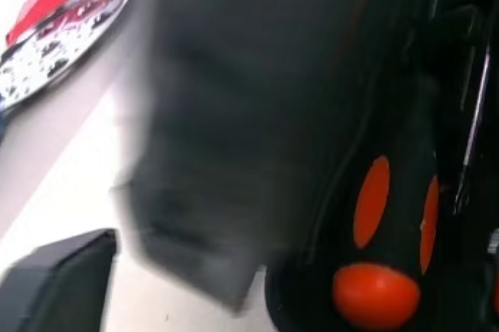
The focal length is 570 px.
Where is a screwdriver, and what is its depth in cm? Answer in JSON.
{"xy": [386, 250], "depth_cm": 12.9}
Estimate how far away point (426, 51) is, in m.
0.173
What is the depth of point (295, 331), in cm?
12.9
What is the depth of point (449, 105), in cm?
15.7
